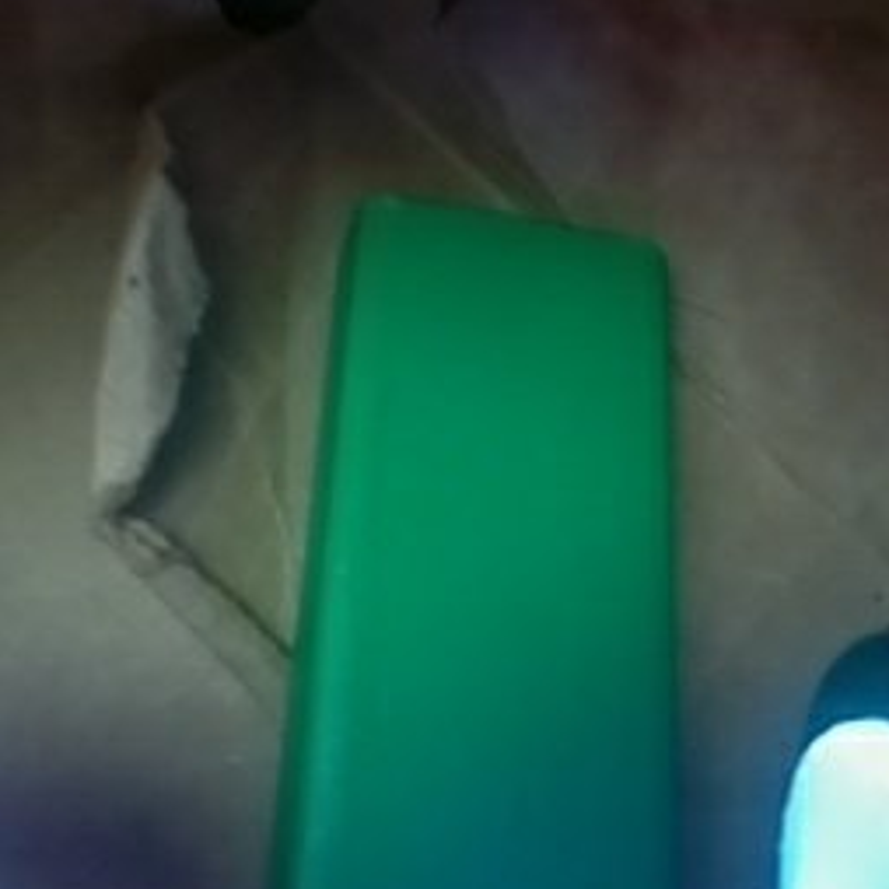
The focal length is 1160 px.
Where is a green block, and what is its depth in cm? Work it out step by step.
Pixel: (477, 775)
Endpoints: (310, 575), (673, 601)
Span in pixels = √((673 − 310)² + (601 − 575)²) = 364 px
True span ≈ 2.9 cm
Depth = focal length × true span ÷ span in pixels = 1160 × 2.9 ÷ 364 = 9.2 cm
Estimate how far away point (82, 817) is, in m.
0.102
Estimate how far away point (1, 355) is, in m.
0.116
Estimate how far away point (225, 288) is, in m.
0.114
